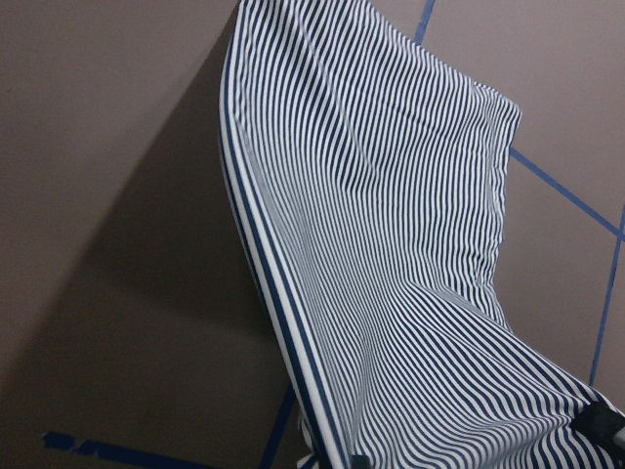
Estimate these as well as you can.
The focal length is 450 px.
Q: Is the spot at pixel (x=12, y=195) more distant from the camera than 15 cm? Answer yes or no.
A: Yes.
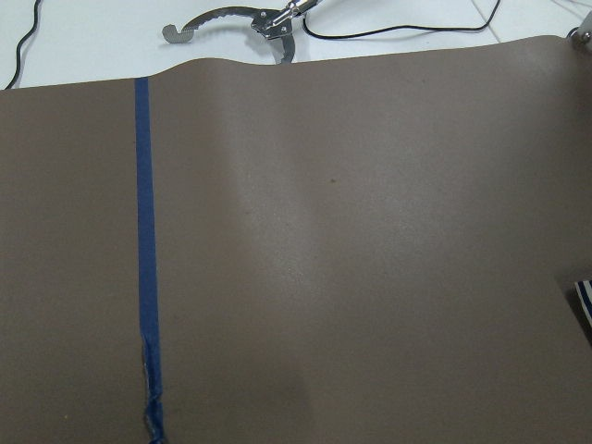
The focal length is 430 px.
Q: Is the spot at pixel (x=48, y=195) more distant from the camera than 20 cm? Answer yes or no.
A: Yes.
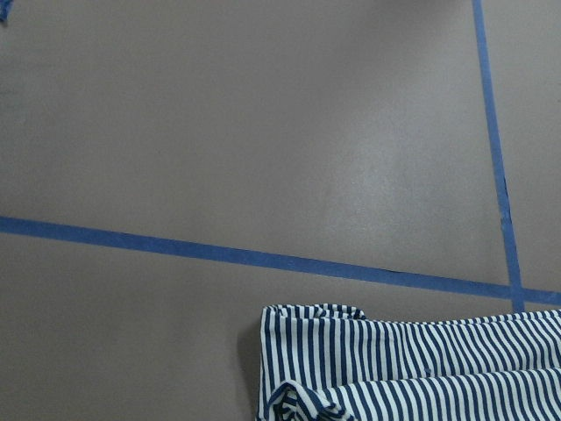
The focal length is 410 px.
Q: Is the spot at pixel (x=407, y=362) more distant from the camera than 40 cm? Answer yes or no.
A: No.
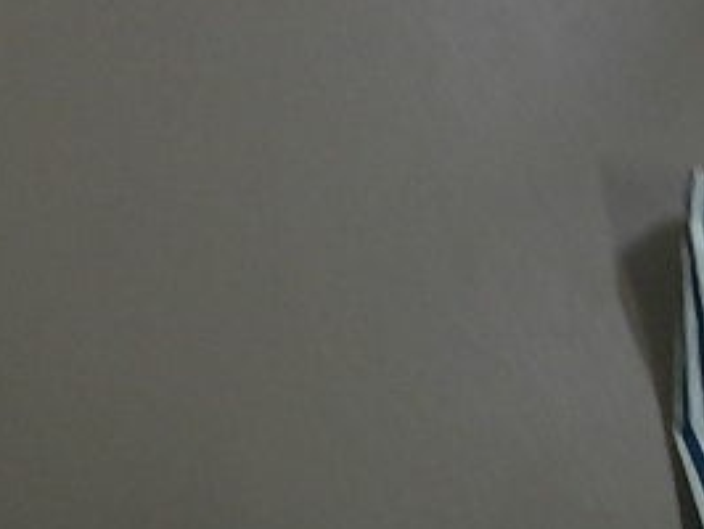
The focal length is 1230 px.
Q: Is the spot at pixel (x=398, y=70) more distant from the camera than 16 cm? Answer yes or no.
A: Yes.
